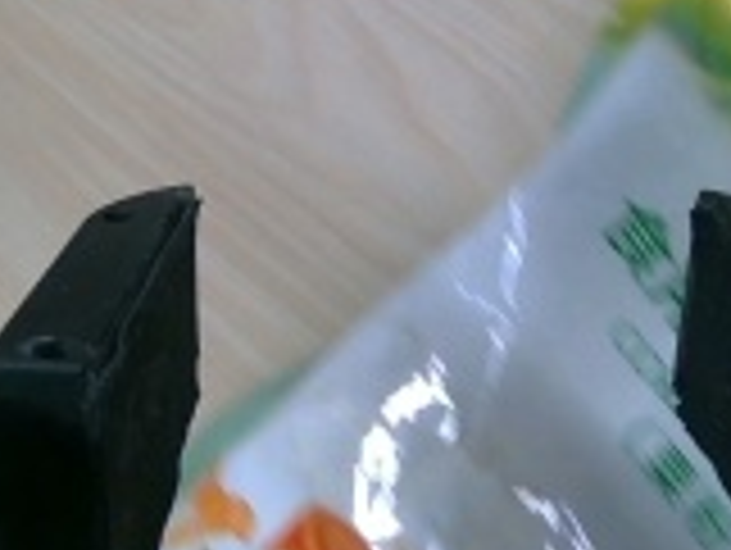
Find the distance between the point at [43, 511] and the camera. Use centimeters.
Approximately 7.2 centimetres.
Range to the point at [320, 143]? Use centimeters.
Approximately 21.3 centimetres.
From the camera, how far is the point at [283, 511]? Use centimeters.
Approximately 14.2 centimetres.
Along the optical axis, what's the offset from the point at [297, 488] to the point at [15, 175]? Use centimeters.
Approximately 8.0 centimetres.
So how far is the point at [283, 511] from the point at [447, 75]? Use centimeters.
Approximately 10.9 centimetres.
